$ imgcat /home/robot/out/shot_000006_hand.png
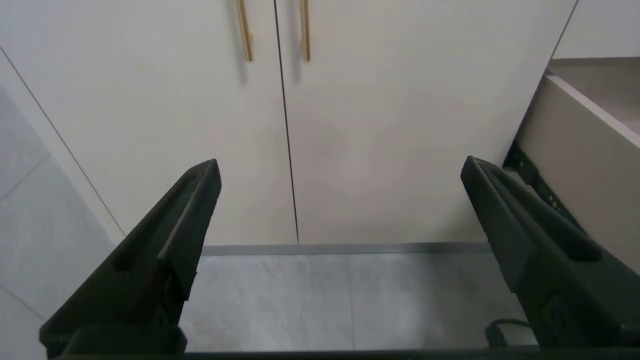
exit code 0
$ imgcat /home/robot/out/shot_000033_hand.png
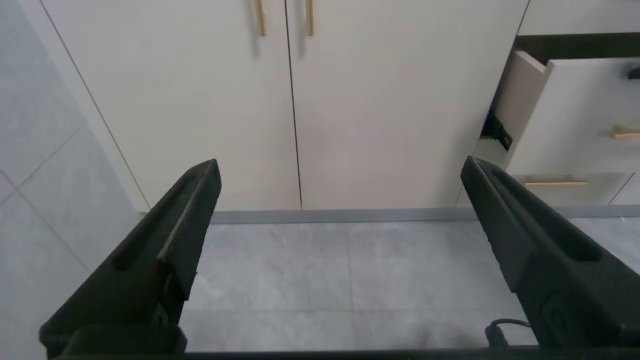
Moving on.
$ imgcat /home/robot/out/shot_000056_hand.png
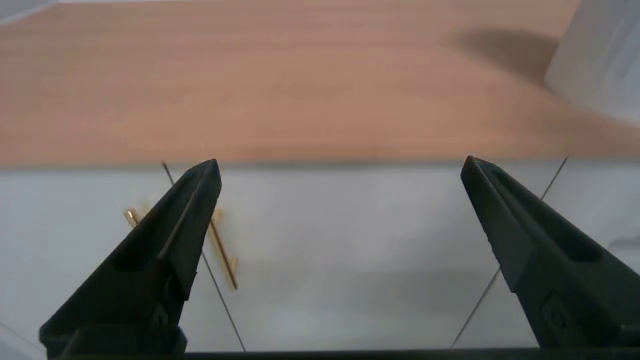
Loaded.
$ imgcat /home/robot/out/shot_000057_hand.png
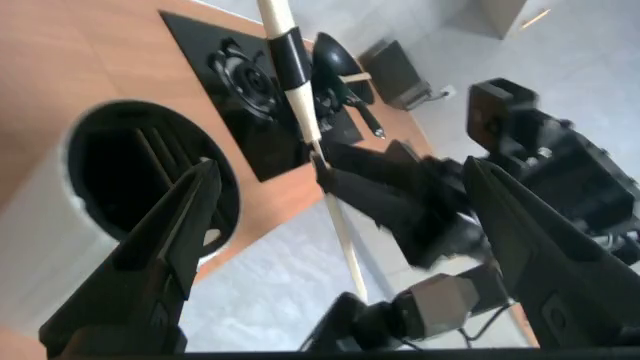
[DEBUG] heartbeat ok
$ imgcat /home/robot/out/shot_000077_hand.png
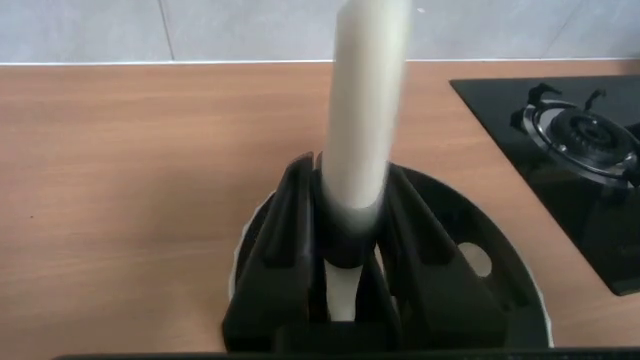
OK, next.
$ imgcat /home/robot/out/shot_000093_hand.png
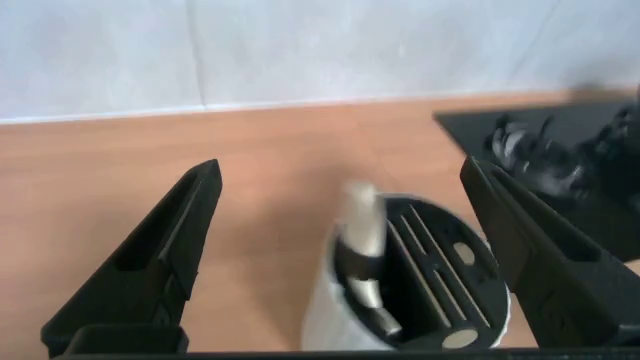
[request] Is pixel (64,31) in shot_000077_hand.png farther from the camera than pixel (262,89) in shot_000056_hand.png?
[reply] Yes.
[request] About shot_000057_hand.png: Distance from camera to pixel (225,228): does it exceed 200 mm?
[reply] Yes.
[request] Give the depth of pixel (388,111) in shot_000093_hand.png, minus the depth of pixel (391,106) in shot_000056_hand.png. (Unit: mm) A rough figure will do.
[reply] 412
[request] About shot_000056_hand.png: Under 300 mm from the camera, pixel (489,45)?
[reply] No.
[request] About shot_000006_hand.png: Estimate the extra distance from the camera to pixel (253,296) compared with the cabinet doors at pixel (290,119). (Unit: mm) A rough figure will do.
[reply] 295
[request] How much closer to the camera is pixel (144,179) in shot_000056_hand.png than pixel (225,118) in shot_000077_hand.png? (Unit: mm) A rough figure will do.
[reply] 174
